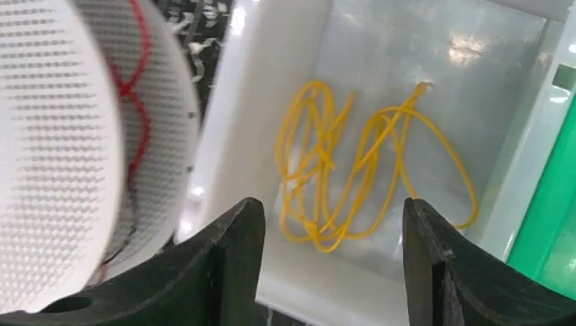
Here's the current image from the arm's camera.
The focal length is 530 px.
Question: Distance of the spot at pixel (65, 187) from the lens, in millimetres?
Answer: 250 mm

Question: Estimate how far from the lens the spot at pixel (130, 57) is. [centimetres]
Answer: 30.5 cm

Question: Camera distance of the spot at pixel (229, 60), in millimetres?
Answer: 196 mm

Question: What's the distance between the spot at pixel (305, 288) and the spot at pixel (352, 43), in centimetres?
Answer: 11.9 cm

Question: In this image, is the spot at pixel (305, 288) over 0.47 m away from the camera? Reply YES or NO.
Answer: NO

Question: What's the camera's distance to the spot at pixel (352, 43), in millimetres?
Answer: 254 mm

